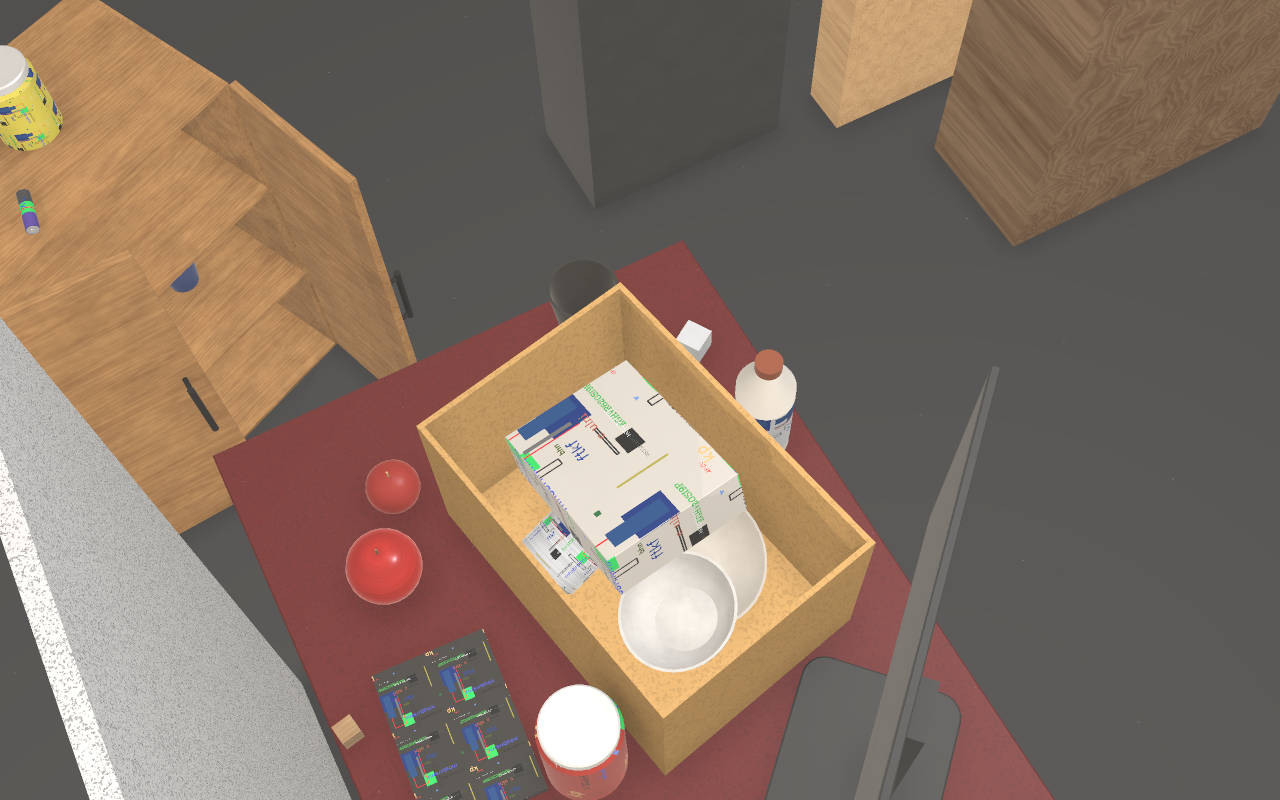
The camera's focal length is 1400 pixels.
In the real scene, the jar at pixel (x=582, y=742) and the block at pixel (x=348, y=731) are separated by 0.28 m, point to point.
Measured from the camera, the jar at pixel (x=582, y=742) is 1.31 m away.
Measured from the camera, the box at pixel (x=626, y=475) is 1.36 m away.
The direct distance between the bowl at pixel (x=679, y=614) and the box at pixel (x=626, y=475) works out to 0.16 m.
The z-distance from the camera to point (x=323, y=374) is 2.59 m.
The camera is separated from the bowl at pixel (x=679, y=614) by 1.41 m.
